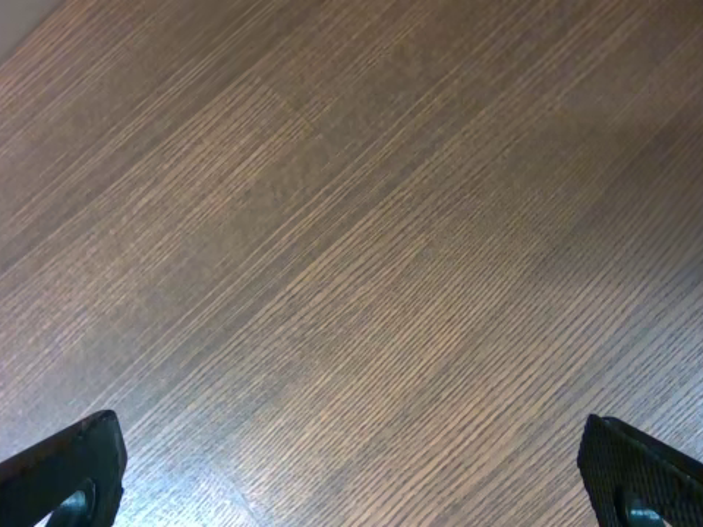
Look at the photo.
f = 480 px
Question: From this vantage point, how far off is the surface at (519, 221)? Reply in plain English.
Answer: 25.2 centimetres or so.

Question: Verify: the surface at (78, 116) has smaller depth from the camera than the surface at (136, 498).
Answer: No

Question: Could you estimate how far the surface at (21, 466) is from the camera? Reply in plain English.
Answer: About 6.9 centimetres.

Question: Which is nearer in depth, the surface at (554, 406) or the surface at (283, 129)? Reply in plain English.
Answer: Going with the surface at (554, 406).

Question: what is distance between the surface at (519, 221) and the surface at (136, 498)
Reply in plain English.
Answer: That's roughly 25.3 centimetres.

Question: Can you tell if the surface at (447, 363) is more than 11 centimetres away from the camera?
Answer: Yes

Question: Now find how far the surface at (447, 363) is from the surface at (78, 116). Reply in plain English.
Answer: Roughly 26.9 centimetres.

